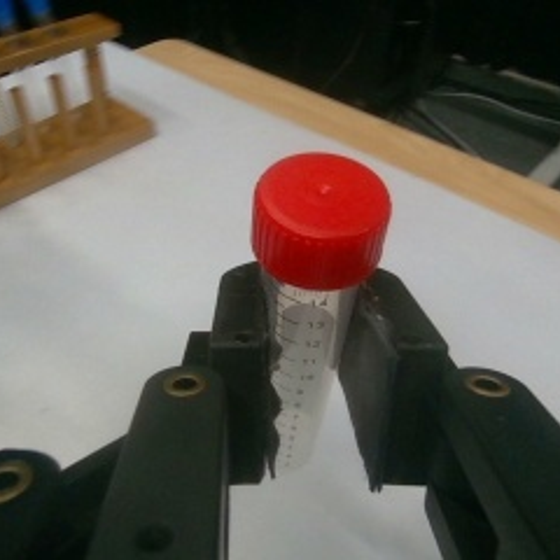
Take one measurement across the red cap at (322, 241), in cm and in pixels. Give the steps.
Real size ≈ 2.0 cm
Edges: (322, 155), (322, 288)
Apparent size = 288 - 155 = 133 px
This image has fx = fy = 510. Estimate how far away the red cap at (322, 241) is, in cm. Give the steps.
Depth = focal length * real size / apparent size = 510 * 2.0 / 133 = 7.7 cm
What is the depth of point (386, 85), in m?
1.634
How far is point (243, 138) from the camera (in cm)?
43.9
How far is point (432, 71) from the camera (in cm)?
172.0
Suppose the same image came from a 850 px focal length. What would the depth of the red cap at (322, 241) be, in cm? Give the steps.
Depth = focal length * real size / apparent size = 850 * 2.0 / 133 = 12.8 cm
